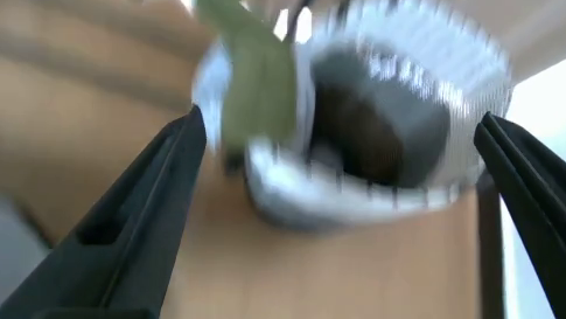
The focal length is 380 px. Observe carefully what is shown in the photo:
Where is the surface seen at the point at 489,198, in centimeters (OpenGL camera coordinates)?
(60.1, -11.4, -105.5)

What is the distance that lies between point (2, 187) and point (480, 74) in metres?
0.922

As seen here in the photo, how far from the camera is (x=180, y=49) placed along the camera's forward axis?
36.67 inches

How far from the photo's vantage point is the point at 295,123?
46.2cm

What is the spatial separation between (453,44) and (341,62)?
8.98 inches

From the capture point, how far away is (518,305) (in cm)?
89.0

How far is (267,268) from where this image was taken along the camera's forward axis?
0.843 meters

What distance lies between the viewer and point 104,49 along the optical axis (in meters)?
0.875

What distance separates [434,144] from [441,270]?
0.407 metres

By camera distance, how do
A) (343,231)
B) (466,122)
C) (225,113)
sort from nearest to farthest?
(225,113)
(466,122)
(343,231)

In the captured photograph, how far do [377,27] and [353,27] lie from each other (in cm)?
8.8

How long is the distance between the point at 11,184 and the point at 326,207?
0.597 m

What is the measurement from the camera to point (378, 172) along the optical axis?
0.917 metres

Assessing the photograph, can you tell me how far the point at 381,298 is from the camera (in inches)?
35.74

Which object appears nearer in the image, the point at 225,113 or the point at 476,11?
the point at 225,113

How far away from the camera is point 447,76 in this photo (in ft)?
2.429

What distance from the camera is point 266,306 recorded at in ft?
2.691

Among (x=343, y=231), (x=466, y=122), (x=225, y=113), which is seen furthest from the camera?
(x=343, y=231)

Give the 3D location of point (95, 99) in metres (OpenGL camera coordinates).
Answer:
(-0.397, 0.127, -0.833)

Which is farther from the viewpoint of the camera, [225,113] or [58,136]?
[58,136]

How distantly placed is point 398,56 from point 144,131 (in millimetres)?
566

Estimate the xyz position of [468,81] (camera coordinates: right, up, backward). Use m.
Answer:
(0.369, 0.154, -0.715)
